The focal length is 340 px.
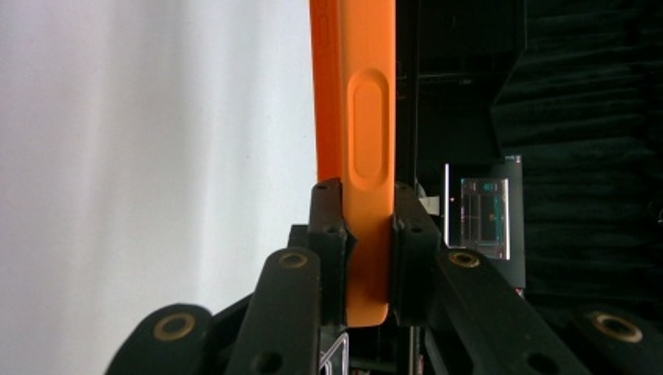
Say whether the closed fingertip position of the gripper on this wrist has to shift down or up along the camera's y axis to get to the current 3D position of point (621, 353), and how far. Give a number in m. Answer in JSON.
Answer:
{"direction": "down", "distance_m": 0.018}

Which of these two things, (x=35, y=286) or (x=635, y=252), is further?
(x=635, y=252)

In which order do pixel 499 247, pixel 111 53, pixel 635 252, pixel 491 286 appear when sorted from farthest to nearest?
1. pixel 635 252
2. pixel 499 247
3. pixel 111 53
4. pixel 491 286

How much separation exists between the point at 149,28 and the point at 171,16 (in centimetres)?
2.0

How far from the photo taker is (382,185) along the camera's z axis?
0.08 meters

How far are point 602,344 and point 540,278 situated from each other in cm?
258.7

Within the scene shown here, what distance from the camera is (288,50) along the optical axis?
348mm

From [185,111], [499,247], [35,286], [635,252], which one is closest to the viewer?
[35,286]

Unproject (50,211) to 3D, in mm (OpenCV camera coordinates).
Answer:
(-106, 10, 128)

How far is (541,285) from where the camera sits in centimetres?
219.4

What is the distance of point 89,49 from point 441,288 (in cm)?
16.5

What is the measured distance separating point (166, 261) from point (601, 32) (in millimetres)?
3186

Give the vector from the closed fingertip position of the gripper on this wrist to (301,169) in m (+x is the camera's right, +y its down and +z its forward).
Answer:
(-0.043, -0.026, 0.274)

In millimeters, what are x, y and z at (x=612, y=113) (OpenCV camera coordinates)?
(1900, -495, 2273)

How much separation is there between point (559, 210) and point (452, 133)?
0.99 metres

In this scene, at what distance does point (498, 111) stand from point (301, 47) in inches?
92.20

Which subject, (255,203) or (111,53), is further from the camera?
(255,203)

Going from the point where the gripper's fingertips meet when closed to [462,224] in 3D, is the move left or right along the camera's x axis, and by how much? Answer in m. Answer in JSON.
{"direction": "right", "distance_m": 0.609}

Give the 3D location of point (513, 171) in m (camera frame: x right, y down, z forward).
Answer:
(0.887, -0.075, 1.638)

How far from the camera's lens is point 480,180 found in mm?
1624

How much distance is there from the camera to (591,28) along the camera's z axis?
2397 millimetres

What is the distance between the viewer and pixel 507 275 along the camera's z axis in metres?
1.52

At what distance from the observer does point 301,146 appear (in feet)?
1.27

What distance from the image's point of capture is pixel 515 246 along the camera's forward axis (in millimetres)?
1541

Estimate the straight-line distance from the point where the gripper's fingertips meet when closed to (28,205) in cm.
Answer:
11.7

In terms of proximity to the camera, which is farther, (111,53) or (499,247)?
(499,247)

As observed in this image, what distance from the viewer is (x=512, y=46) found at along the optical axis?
164.2 centimetres
